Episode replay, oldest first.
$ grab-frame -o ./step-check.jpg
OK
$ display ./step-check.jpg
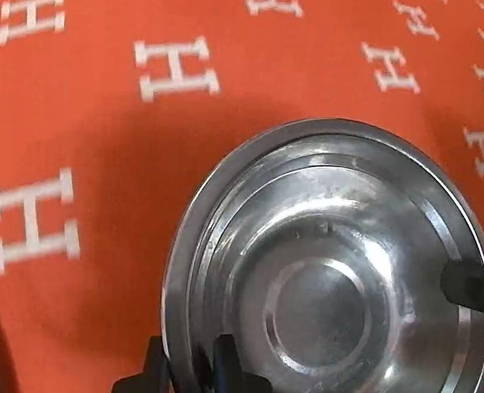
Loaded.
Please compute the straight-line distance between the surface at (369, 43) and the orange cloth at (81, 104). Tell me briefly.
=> approx 222mm
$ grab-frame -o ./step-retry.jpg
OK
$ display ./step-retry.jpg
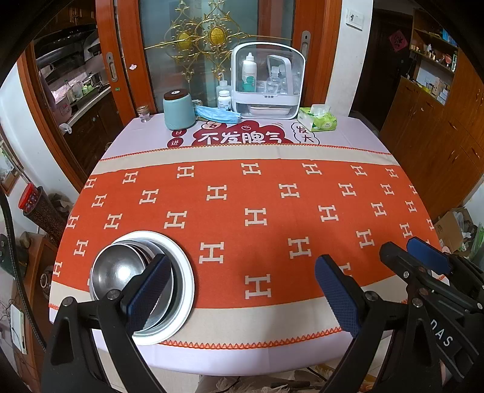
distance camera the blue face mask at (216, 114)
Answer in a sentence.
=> Its depth is about 598mm.
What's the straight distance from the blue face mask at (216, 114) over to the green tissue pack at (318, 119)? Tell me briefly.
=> About 359mm apart.
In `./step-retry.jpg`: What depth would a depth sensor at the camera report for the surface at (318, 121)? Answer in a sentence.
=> The depth is 567mm.
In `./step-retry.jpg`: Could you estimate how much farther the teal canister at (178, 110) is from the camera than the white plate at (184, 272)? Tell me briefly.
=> Roughly 241mm farther from the camera.
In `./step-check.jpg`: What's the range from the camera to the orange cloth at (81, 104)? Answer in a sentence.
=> It's 179mm away.
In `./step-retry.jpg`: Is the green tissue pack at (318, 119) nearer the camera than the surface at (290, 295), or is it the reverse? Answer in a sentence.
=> The closer one is the surface at (290, 295).
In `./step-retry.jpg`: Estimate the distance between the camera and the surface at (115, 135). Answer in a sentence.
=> Its depth is about 1455mm.
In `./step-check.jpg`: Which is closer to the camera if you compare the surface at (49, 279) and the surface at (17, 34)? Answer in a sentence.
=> The surface at (49, 279) is in front.
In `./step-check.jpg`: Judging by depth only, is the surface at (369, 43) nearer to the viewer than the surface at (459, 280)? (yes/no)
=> No
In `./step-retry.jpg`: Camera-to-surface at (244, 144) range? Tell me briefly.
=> 537mm from the camera.
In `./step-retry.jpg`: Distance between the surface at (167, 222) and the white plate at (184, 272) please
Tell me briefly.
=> Roughly 127mm in a straight line.
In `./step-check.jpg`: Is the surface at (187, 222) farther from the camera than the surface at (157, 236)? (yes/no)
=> No
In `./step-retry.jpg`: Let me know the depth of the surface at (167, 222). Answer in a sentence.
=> It's 372mm away.
